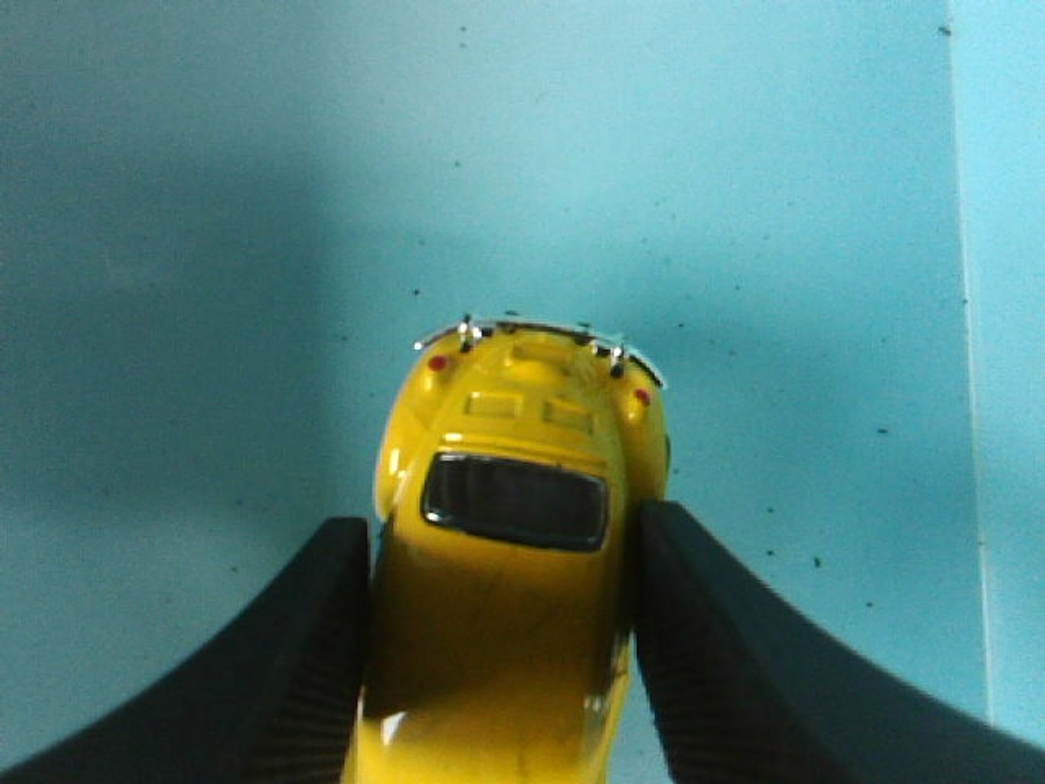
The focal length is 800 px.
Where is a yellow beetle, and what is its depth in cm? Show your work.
Position in the image: (524, 449)
Edge pixels: (381, 546), (633, 573)
Size in pixels = √((633 - 381)² + (573 - 546)²) = 253 px
Actual size ≈ 3.5 cm
Depth = focal length × actual size / size in pixels = 800 × 3.5 / 253 = 11.1 cm
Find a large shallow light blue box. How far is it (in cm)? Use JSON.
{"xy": [789, 195], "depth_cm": 16.9}
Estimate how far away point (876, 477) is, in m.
0.17
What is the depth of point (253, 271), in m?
0.17
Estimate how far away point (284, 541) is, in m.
0.17
